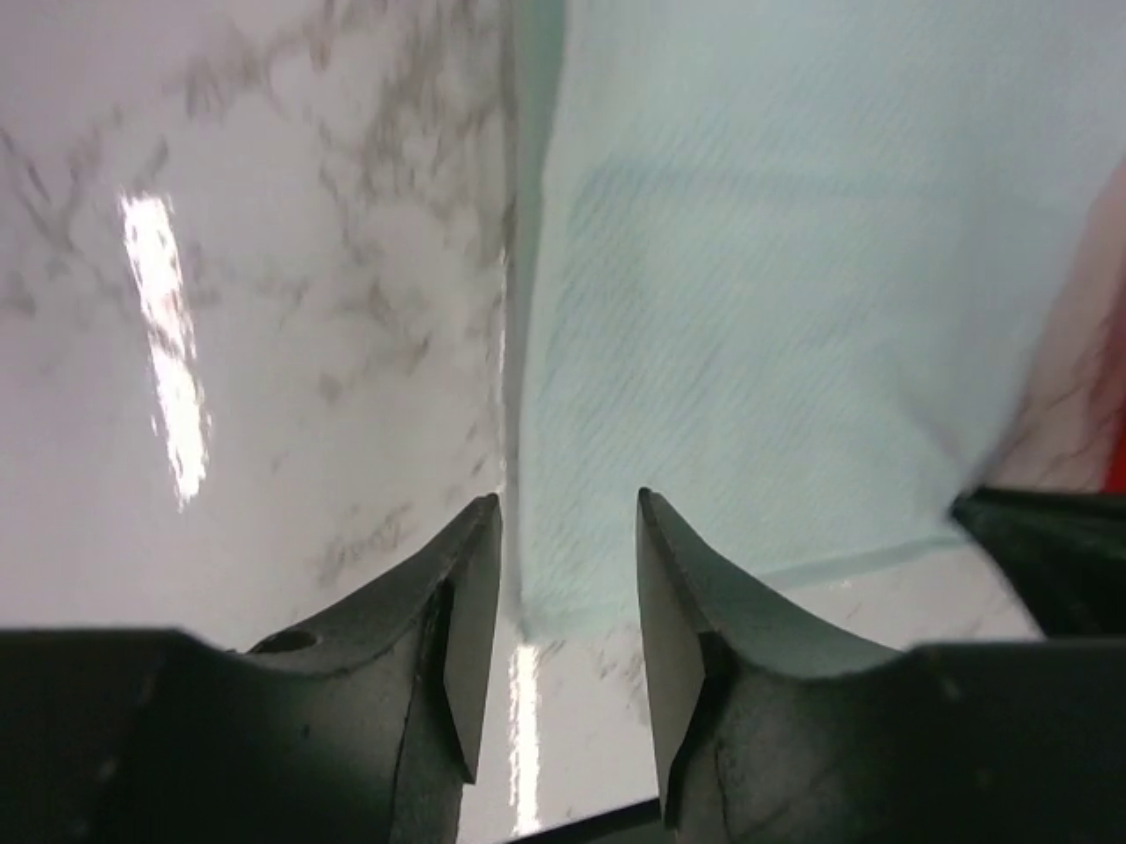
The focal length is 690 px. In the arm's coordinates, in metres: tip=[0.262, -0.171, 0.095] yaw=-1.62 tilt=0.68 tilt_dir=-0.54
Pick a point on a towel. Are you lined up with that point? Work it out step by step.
Towel: pixel (815, 203)
Where the gripper would land if lowered vertically: (475, 412)
Gap right in the picture ≈ 0.125 m
Gap up in the picture ≈ 0.066 m
Picture right, in the arm's axes = (cos(yaw), sin(yaw)) = (cos(-1.62), sin(-1.62)) = (-0.049, -0.999)
Picture up, in the arm's axes = (-sin(yaw), cos(yaw)) = (0.999, -0.049)
Move = gap right × picture right + gap up × picture up = 0.125 × (-0.049, -0.999) + 0.066 × (0.999, -0.049) = (0.060, -0.128) m
New position = tip + move = (0.262, -0.171) + (0.060, -0.128) = (0.322, -0.299) m
Distance to move = √(0.060² + (-0.128)²) = 0.141 m
Lined up (within 0.02 m)? 0.141 ≥ 0.02, so no
